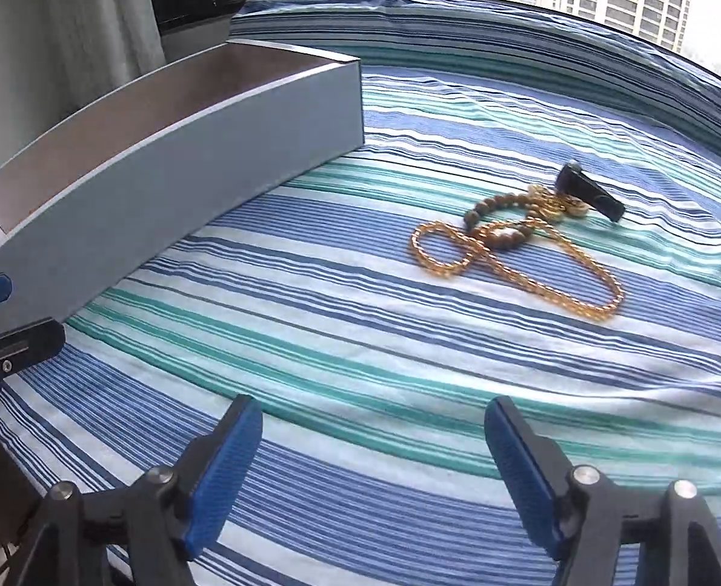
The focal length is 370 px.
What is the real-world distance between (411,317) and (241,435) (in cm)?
16.1

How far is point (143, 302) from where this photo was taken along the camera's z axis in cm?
26.4

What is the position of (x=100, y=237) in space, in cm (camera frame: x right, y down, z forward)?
(-21.2, -4.5, 24.8)

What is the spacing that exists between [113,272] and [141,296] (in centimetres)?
4.1

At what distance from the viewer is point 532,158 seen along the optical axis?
0.362 metres

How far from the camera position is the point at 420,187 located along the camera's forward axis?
0.332 metres

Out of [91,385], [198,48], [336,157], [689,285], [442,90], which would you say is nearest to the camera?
[91,385]

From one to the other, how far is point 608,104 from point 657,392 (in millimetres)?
544

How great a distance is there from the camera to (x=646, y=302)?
232 mm

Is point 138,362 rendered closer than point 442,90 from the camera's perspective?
Yes

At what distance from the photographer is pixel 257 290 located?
265 millimetres

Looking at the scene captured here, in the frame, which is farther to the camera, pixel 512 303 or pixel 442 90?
pixel 442 90

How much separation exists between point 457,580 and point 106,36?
108.7cm

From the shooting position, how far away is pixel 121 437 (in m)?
0.194

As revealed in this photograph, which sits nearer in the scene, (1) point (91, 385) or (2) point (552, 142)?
(1) point (91, 385)

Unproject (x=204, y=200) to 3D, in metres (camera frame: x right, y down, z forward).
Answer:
(-0.138, -0.081, 0.302)

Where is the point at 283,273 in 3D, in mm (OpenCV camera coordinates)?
(-57, -14, 274)

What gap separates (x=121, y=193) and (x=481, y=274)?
11.18 inches

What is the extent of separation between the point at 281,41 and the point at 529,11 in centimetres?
48.3

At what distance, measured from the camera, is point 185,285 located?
0.895ft

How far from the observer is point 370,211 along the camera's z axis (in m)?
0.313

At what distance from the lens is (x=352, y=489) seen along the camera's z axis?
0.175 m

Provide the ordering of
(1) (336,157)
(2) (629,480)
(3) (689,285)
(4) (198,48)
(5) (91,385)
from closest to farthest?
1. (2) (629,480)
2. (5) (91,385)
3. (3) (689,285)
4. (1) (336,157)
5. (4) (198,48)
